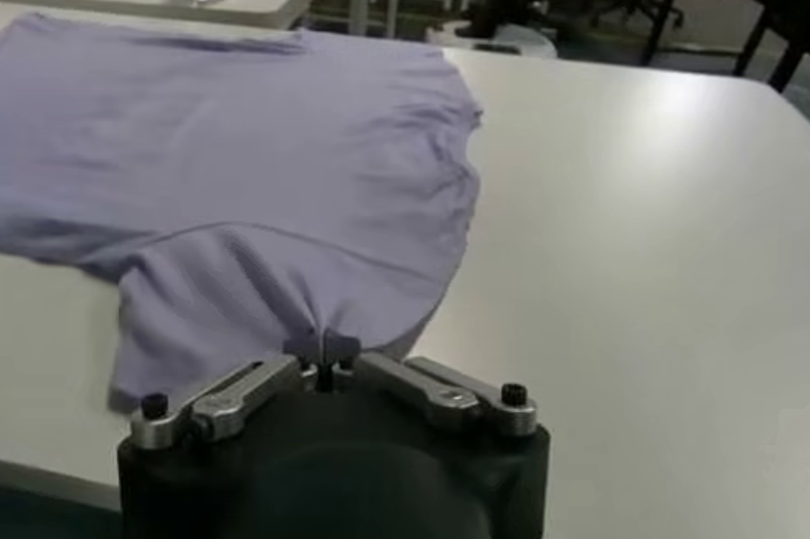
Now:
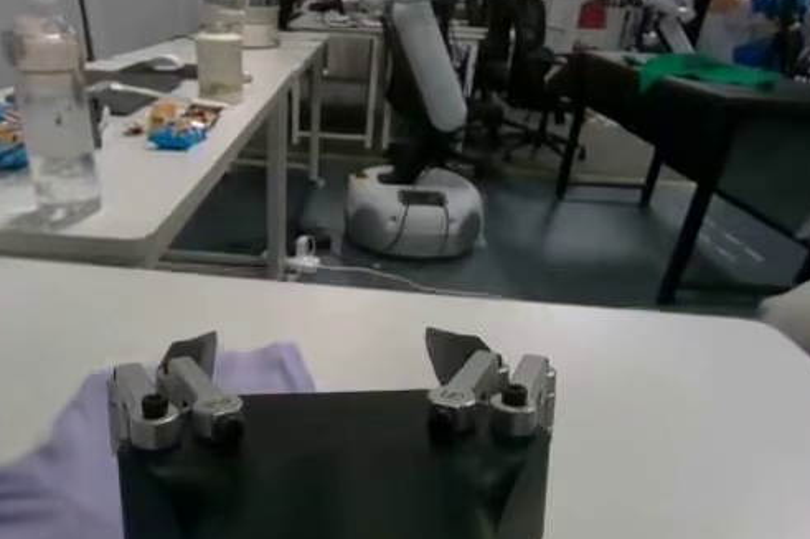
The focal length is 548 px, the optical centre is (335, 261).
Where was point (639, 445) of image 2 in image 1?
[622, 128]
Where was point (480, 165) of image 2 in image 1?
[564, 29]
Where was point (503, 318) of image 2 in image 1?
[544, 67]
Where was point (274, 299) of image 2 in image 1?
[372, 48]
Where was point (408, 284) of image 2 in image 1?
hidden
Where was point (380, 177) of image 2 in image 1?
[457, 31]
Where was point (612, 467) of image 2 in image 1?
[600, 135]
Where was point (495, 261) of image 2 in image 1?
hidden
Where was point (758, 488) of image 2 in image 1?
[697, 150]
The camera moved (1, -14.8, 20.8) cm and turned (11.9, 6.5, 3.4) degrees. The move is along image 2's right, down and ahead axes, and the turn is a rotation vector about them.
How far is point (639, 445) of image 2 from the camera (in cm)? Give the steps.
Same point in image 1: (622, 128)
Lens distortion: small
With the camera's turn undone = (622, 128) rotated by (-11.9, -6.5, -3.4) degrees = (535, 234)
Disparity in y = 234 - 445 = -211 px
Pixels from centre = 234 - 261 = -27 px
Depth = (focal length × move down - pixels from centre × move ahead) / disparity = (548 × (-14.8) - (-27) × 20.8) / (-211) = (-8110.4 - (-561.6)) / (-211) = -7548.8 / (-211) = 35.8 cm
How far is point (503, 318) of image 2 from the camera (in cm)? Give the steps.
Same point in image 1: (544, 67)
Lens distortion: small
With the camera's turn undone = (544, 67) rotated by (-11.9, -6.5, -3.4) degrees = (459, 183)
Disparity in y = 183 - 318 = -135 px
Pixels from centre = 183 - 261 = -78 px
Depth = (focal length × move down - pixels from centre × move ahead) / disparity = (548 × (-14.8) - (-78) × 20.8) / (-135) = (-8110.4 - (-1622.4)) / (-135) = -6488 / (-135) = 48.1 cm
